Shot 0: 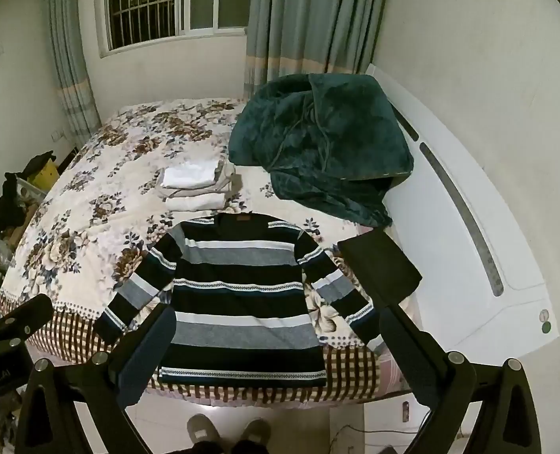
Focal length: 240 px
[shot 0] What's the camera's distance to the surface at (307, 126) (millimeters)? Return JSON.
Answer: {"answer_mm": 994}
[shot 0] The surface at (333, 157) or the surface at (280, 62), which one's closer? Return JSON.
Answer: {"answer": "surface at (333, 157)"}
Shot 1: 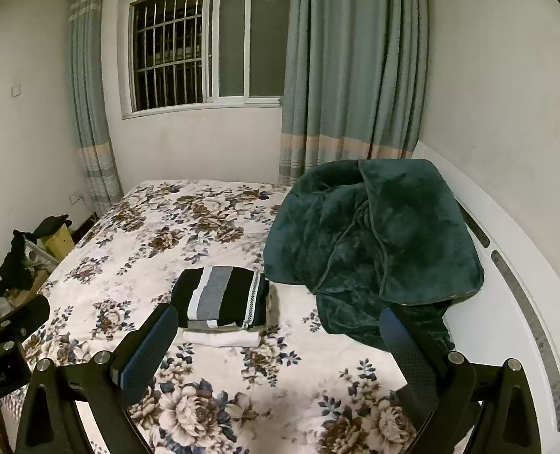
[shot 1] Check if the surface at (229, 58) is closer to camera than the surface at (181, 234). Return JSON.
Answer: {"answer": false}
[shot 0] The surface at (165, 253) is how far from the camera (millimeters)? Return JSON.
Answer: {"answer_mm": 667}
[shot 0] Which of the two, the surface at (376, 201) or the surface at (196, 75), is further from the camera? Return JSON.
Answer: {"answer": "surface at (196, 75)"}
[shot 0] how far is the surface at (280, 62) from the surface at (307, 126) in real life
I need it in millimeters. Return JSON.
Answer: {"answer_mm": 887}
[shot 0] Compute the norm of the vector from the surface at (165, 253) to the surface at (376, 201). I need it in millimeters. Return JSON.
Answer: {"answer_mm": 775}
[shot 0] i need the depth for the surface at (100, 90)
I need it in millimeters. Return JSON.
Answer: {"answer_mm": 1498}
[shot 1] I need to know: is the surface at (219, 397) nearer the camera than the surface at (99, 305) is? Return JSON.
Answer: {"answer": true}
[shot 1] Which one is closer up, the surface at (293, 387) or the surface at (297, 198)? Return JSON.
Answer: {"answer": "surface at (293, 387)"}
